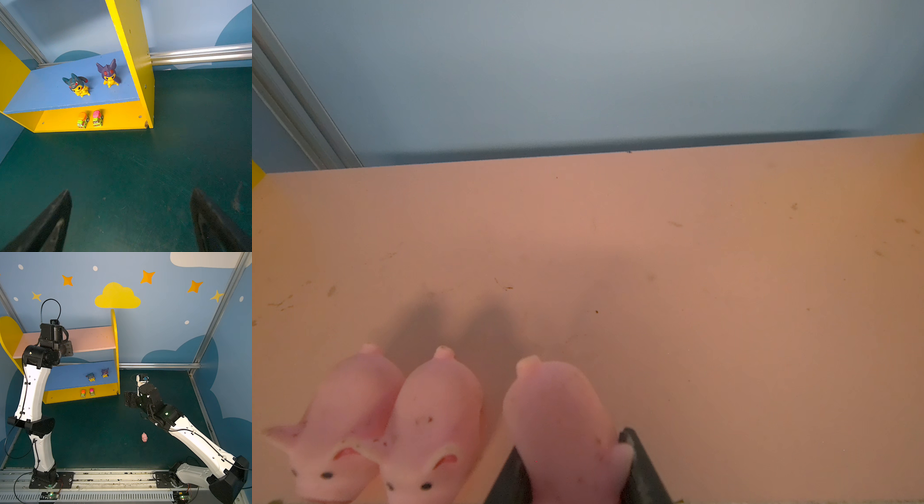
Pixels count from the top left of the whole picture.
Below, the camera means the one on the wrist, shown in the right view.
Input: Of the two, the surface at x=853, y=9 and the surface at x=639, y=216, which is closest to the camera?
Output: The surface at x=639, y=216.
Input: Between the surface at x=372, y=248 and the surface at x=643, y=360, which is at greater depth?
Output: The surface at x=372, y=248.
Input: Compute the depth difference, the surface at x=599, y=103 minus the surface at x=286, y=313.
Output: 16.2 centimetres.
